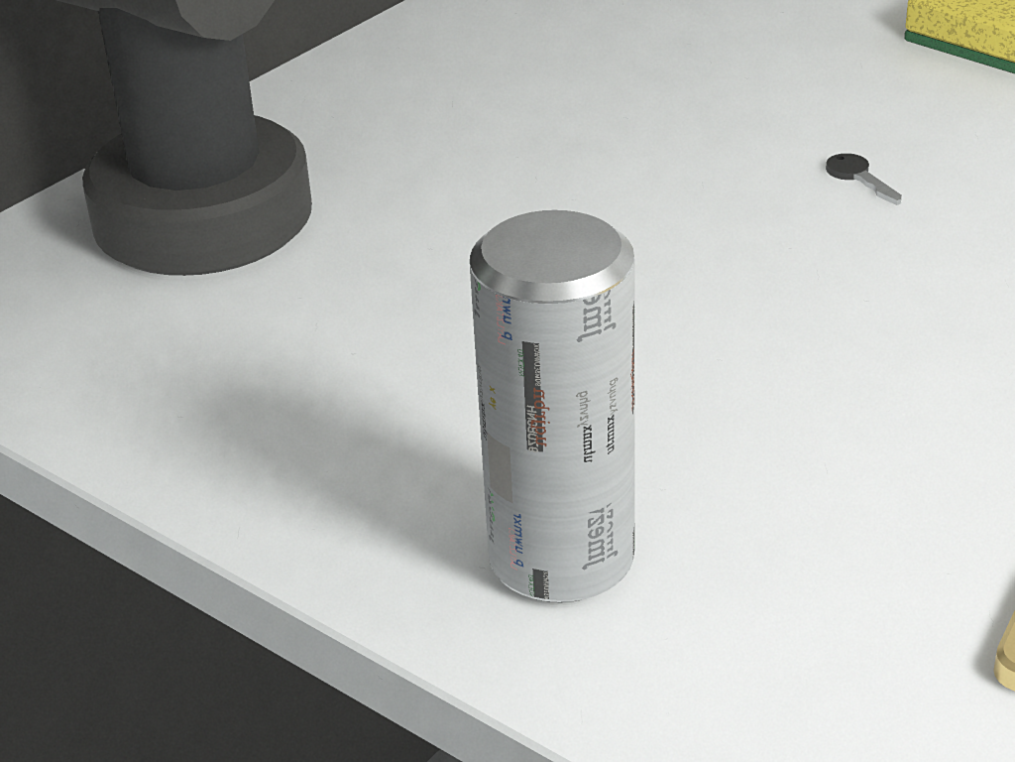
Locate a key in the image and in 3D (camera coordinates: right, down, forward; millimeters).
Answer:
(860,173), at (173, -102, 848)

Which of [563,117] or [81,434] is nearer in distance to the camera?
[81,434]

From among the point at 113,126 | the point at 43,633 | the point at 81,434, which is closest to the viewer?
the point at 81,434

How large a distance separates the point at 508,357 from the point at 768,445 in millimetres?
168

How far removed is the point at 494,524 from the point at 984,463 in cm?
19.9

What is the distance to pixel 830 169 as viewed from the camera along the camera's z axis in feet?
2.80

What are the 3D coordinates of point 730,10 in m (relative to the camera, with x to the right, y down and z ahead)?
(0.131, -0.218, 1.019)

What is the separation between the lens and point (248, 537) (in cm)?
65.0

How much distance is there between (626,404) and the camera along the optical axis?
0.57 meters

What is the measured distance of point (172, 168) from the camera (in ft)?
2.60

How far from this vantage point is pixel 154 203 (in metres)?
0.79

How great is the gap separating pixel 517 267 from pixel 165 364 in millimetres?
253

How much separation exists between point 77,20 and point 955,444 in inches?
18.67

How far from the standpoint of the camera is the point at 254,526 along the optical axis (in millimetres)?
655

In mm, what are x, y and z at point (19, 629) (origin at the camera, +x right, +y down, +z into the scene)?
(-274, 139, 969)

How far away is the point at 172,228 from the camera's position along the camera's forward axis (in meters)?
0.79

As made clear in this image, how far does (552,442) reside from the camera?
567 millimetres

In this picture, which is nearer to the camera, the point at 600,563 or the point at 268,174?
the point at 600,563
